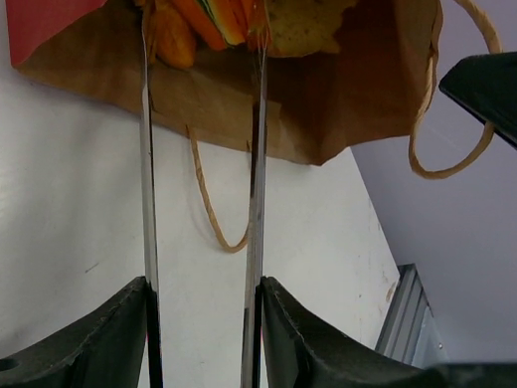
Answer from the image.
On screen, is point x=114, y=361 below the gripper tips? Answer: Yes.
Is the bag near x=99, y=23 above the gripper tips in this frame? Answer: Yes.
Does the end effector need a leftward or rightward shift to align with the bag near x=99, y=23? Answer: Left.
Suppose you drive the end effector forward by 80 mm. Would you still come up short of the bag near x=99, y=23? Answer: Yes.
